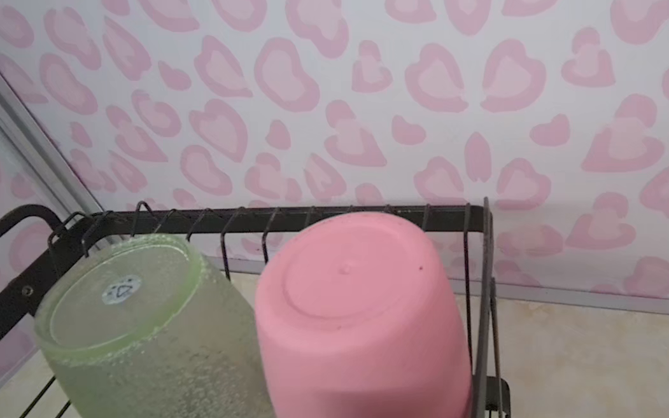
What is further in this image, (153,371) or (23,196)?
(23,196)

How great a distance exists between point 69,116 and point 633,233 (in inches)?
27.45

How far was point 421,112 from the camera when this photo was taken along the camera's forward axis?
42.2 centimetres

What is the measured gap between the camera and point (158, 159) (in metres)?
0.631

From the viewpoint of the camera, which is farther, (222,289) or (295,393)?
(222,289)

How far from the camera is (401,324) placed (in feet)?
0.389

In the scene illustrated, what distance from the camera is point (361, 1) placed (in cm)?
38.7

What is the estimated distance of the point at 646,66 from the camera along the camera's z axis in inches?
11.94

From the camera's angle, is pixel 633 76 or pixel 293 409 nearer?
pixel 293 409

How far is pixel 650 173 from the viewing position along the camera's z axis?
346mm

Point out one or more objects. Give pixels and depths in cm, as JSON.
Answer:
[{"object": "pink cup", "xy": [361, 378], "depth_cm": 12.0}]

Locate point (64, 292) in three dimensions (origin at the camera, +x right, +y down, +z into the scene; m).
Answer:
(-0.095, 0.029, 0.185)

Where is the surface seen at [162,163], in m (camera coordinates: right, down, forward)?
(-0.212, -0.054, 0.633)

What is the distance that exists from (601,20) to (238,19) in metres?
0.334

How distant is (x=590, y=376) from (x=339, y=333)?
36.7cm

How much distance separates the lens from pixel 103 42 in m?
0.545

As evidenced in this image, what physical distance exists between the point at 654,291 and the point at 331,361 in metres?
0.469

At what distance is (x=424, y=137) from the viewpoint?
0.436m
